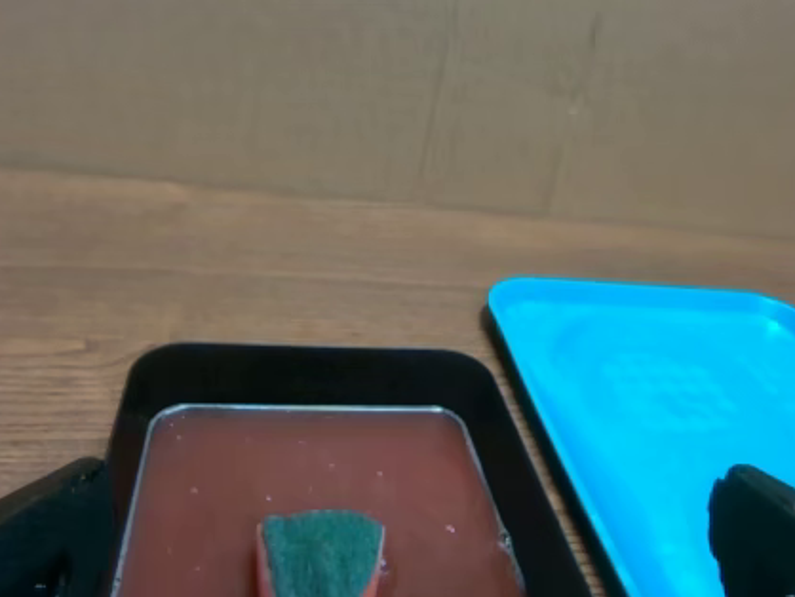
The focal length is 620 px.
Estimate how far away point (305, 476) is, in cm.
30.6
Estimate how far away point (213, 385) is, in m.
0.33
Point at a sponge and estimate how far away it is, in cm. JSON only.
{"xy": [318, 546], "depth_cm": 24.5}
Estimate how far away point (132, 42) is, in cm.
51.3
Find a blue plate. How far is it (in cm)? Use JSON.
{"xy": [689, 381], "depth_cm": 44.3}
